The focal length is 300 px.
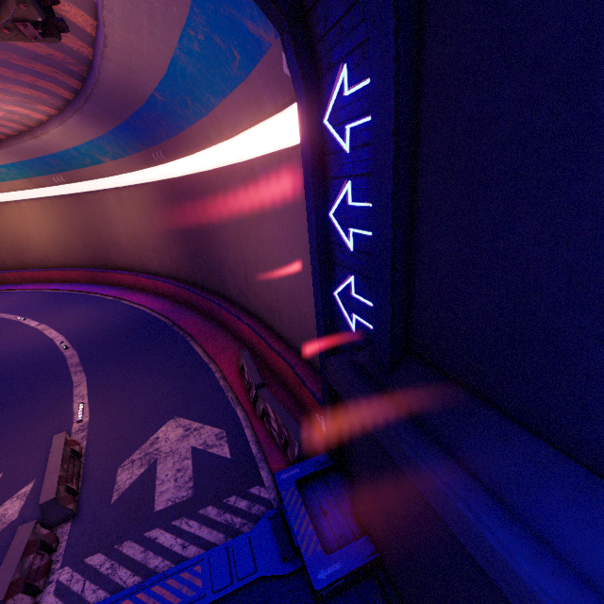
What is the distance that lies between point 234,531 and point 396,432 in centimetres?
534

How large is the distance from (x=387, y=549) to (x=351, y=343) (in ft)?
11.7

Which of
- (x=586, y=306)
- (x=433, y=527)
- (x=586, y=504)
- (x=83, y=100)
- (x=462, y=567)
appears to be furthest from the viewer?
(x=83, y=100)

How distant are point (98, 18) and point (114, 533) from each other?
1286cm

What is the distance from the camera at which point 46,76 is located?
1233cm

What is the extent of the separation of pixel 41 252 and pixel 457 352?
37.2 m

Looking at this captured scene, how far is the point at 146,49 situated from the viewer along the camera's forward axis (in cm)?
818

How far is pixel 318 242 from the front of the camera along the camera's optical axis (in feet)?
17.9

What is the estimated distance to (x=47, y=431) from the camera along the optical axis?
33.3 ft

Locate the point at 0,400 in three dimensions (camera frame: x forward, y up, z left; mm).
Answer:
(12078, -3944, 12059)

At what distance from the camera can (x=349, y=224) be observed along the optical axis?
15.4 ft

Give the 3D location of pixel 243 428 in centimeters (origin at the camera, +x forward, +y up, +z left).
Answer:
(941, -395, 181)

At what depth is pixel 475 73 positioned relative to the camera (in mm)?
2455

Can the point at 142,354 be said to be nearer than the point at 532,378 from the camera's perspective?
No

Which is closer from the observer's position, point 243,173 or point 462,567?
point 462,567

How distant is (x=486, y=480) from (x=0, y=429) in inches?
576

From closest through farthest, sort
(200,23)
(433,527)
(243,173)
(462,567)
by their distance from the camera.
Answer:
(462,567)
(433,527)
(200,23)
(243,173)

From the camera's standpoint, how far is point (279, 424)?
27.5ft

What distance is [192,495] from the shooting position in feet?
24.6

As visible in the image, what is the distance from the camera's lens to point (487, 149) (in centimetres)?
250

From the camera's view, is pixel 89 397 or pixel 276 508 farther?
pixel 89 397

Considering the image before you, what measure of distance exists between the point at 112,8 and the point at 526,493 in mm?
11155

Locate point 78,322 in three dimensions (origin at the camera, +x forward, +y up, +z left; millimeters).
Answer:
(19219, -1291, 14204)
